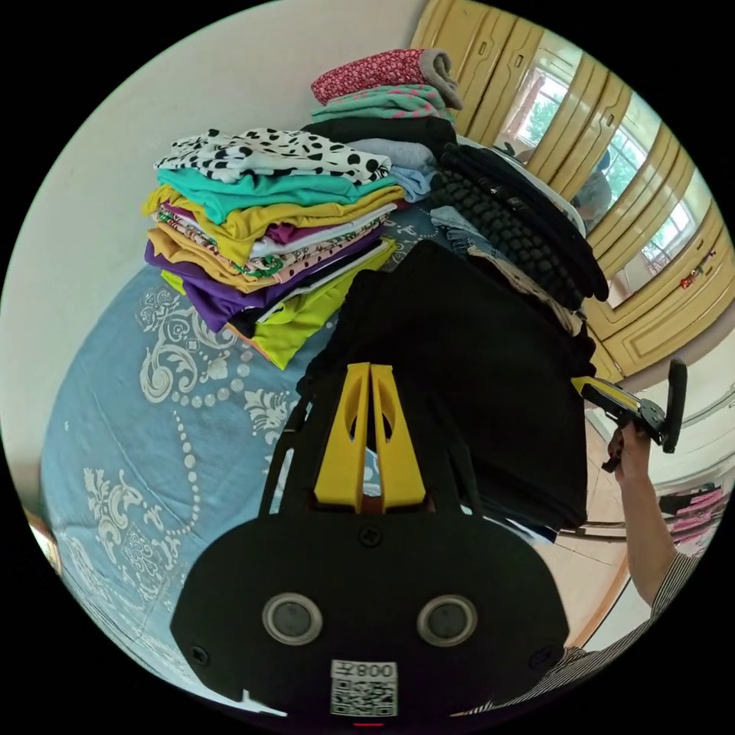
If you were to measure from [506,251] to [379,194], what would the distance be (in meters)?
0.316

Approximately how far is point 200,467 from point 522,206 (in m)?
0.766

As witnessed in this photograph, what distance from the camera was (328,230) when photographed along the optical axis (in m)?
0.263

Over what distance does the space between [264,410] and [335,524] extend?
0.986ft

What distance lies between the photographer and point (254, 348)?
33.5cm

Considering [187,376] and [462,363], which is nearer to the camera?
[462,363]

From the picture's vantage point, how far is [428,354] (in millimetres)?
225

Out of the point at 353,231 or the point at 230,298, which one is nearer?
the point at 230,298

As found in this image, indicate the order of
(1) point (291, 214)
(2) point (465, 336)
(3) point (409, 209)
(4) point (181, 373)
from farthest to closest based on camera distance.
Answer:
(3) point (409, 209)
(4) point (181, 373)
(2) point (465, 336)
(1) point (291, 214)

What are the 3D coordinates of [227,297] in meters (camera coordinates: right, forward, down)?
(-0.171, 0.217, -0.092)

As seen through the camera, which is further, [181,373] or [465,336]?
[181,373]

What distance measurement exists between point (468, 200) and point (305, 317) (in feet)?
1.496

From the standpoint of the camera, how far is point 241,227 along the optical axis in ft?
0.499

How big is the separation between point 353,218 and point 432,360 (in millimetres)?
251

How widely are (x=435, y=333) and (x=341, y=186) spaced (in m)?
0.254

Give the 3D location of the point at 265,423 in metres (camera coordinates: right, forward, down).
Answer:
(-0.159, 0.301, 0.077)

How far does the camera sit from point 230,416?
29.5 centimetres

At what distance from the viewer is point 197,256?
0.211m

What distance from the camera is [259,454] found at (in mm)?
285

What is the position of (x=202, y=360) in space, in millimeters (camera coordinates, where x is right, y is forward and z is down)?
(-297, 313, -22)

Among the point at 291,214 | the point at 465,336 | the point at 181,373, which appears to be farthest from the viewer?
the point at 181,373

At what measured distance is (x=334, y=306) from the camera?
349mm

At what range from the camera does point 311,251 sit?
24.2 cm
